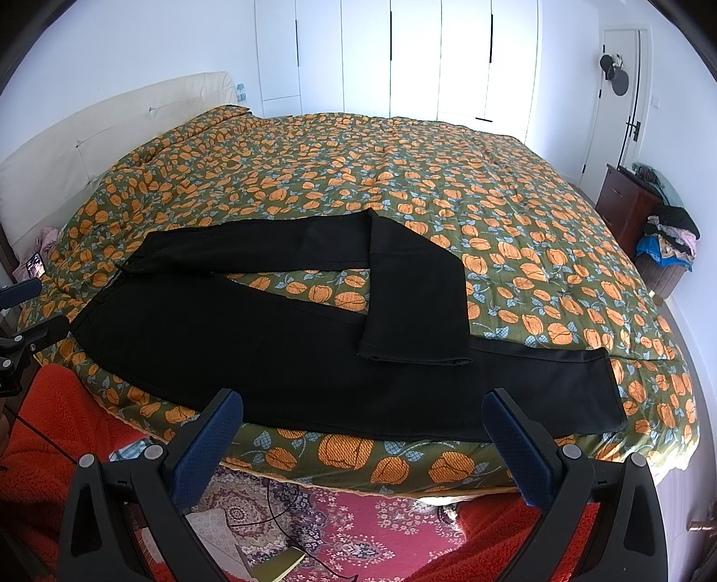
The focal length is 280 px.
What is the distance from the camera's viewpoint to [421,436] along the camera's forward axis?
235 mm

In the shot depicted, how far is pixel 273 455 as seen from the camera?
22.9 centimetres

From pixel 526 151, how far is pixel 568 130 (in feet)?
4.707

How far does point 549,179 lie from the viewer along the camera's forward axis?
2.626 feet

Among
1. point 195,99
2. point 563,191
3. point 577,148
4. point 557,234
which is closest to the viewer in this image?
point 557,234

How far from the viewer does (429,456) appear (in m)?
0.225

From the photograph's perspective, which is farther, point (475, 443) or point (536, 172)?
point (536, 172)

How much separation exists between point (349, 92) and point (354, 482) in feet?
8.356

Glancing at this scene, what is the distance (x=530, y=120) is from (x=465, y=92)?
24.79 inches

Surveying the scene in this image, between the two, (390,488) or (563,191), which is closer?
(390,488)

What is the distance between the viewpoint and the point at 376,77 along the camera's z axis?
1814 millimetres

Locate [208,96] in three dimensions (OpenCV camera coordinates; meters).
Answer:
(-0.981, -1.295, 1.304)

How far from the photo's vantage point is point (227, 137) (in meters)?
1.126

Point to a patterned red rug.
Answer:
(357, 535)

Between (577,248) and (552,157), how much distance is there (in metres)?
2.261

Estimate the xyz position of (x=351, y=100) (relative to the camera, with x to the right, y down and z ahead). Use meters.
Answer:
(-0.064, -1.635, 1.987)

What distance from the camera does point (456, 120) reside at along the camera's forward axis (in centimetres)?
190.8

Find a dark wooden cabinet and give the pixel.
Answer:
[627,201]

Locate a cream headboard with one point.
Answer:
[105,128]

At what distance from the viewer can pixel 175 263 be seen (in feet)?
1.351
